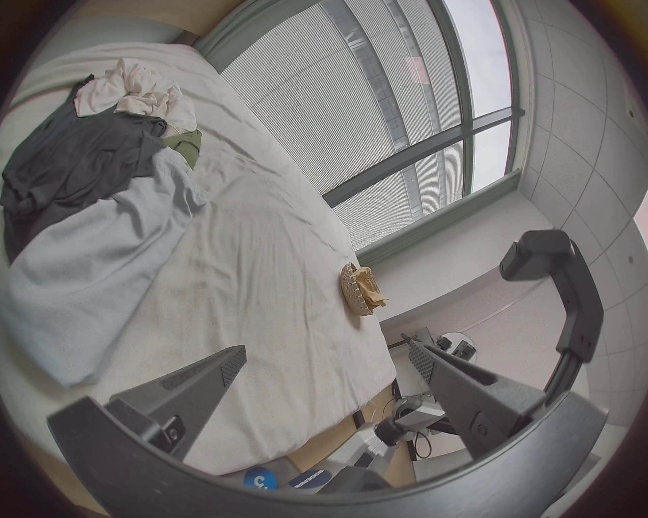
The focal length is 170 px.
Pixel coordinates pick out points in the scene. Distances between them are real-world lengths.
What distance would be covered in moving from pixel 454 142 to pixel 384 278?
5.652 feet

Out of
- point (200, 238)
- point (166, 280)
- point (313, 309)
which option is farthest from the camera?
point (313, 309)

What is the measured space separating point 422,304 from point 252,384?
2.107m

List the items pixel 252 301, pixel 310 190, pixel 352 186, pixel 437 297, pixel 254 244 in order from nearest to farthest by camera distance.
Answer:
pixel 252 301
pixel 254 244
pixel 310 190
pixel 352 186
pixel 437 297

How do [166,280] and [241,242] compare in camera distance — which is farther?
[241,242]

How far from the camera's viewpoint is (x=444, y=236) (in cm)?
197.6

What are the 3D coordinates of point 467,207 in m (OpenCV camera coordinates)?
(1.830, -0.653, 1.766)

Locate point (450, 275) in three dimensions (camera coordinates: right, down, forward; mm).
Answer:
(1525, 190, 1815)

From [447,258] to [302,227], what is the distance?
1996 millimetres

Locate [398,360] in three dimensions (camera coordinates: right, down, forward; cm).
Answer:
(109.0, 144.9, 218.8)

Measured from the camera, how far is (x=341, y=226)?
1.576 meters

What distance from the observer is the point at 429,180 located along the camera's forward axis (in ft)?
5.232

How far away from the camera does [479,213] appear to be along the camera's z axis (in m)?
1.819

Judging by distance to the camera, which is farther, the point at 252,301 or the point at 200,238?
the point at 252,301

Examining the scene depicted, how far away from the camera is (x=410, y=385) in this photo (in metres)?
1.983

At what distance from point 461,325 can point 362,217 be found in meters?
2.047

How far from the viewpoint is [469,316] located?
1934 millimetres

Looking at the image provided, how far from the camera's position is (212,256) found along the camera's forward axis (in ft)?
0.945

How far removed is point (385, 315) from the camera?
6.656ft

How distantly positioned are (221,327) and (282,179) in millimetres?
705

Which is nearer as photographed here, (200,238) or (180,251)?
(180,251)

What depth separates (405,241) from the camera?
2046 mm

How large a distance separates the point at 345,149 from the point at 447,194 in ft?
4.613
